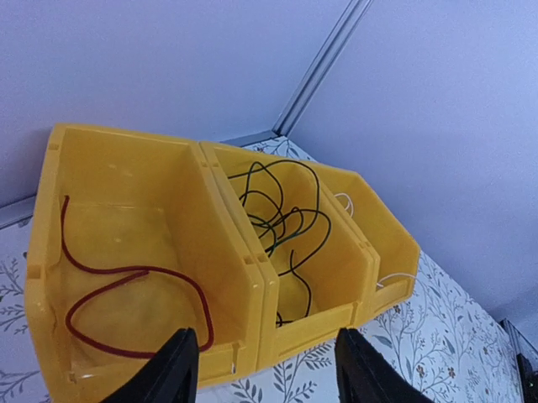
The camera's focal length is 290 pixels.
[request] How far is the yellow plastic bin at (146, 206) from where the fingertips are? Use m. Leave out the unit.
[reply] 0.188
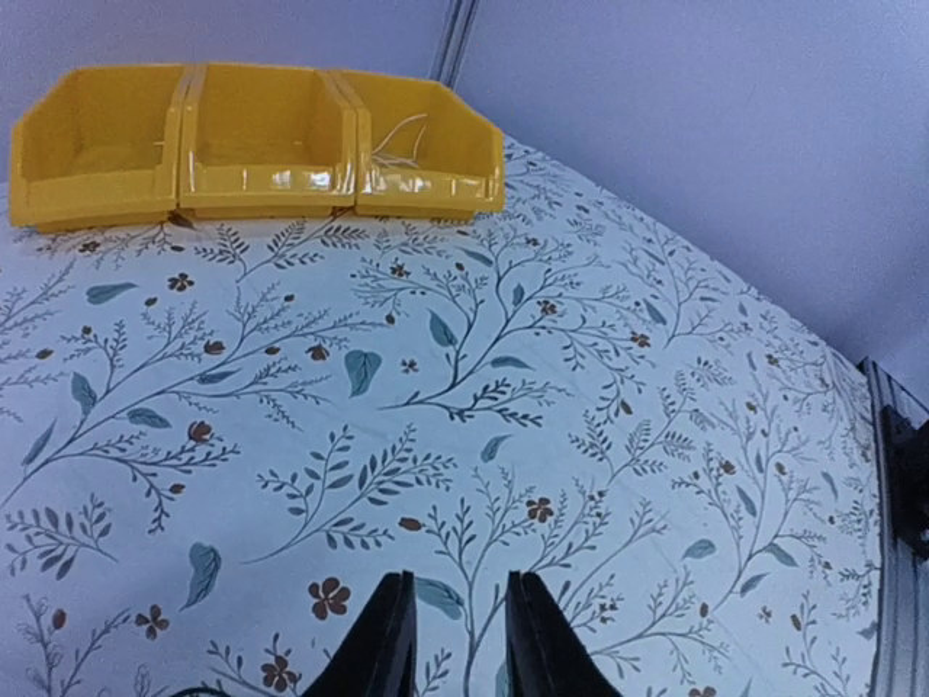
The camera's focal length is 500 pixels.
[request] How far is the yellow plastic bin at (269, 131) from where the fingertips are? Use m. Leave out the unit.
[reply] 0.442
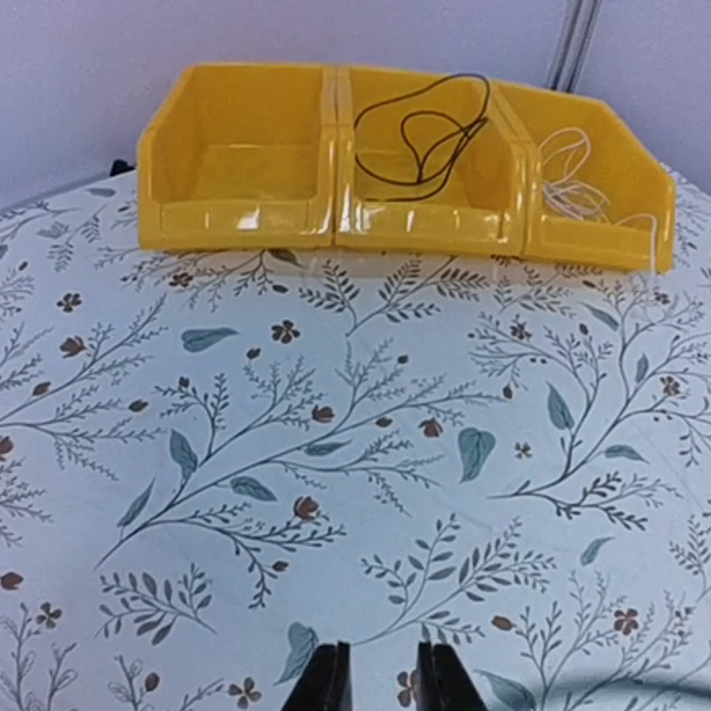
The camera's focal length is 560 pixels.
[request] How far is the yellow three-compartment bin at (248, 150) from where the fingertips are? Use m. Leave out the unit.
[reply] 0.430
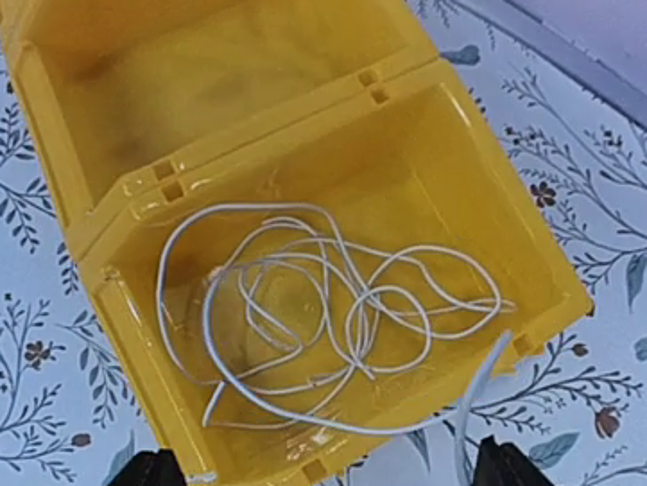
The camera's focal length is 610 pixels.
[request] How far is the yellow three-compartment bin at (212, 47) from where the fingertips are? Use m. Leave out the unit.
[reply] 0.267
